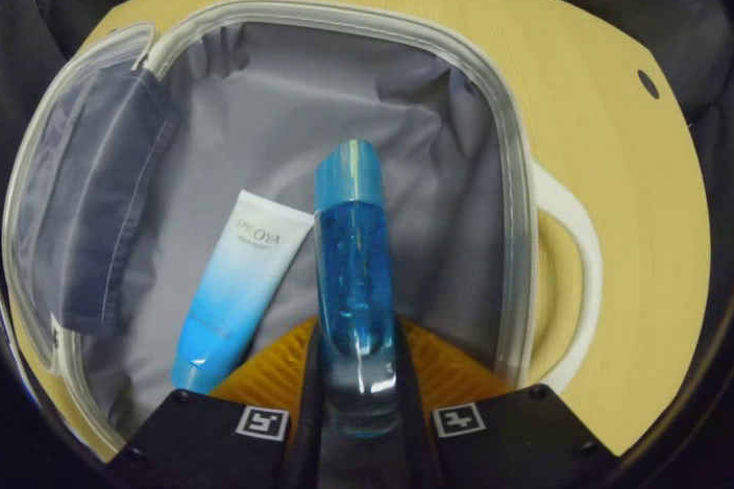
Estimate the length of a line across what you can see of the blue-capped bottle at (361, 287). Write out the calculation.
Physical size ≈ 3.1 cm
Opposite edges: (319, 292), (391, 285)
Size in pixels = √((391 − 319)² + (292 − 285)²) = 72 px
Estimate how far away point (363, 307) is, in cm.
13.6
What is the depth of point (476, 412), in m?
0.070
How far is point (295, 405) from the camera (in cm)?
8.6
